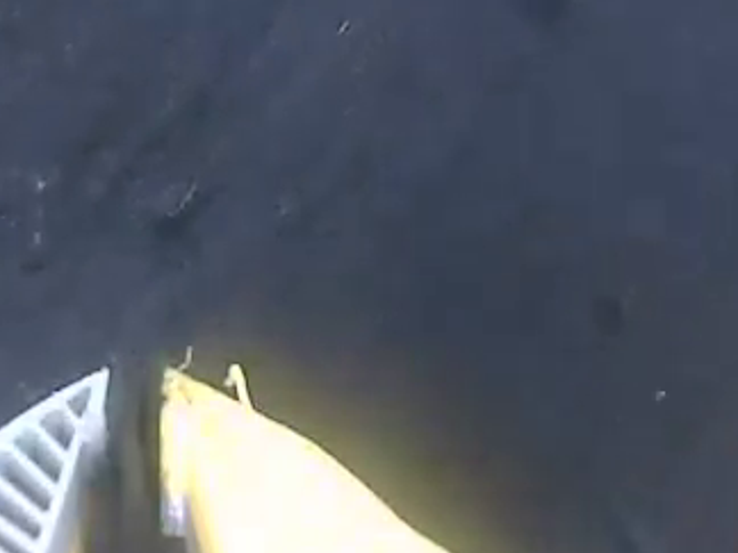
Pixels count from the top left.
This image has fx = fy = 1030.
How far into the scene is the spot at (627, 10), counting from the camera? [centimeters] Reply in plain English.

I'd say 21.6 centimeters.

Pick the nearer of the spot at (691, 415) and the spot at (55, 383). Reply in plain English.

I'd say the spot at (55, 383).

From the camera's point of view, how much farther is the spot at (734, 167) than the spot at (192, 17)? [centimeters] Reply in plain English.

The gap is 4.6 centimeters.

camera to the spot at (130, 87) distance pls
[centimeters] Reply in plain English.

Estimated at 16.8 centimeters.

Along the viewing direction, how far away is the spot at (456, 217)? [centimeters] Reply in plain English.

That's 19.2 centimeters.

Now find how far the spot at (734, 167) is from the spot at (192, 17). [centimeters] Reply in plain English.

Roughly 11.6 centimeters.

how far apart the spot at (627, 10) and the spot at (691, 415)
[centimeters] Reply in plain English.

Roughly 8.1 centimeters.

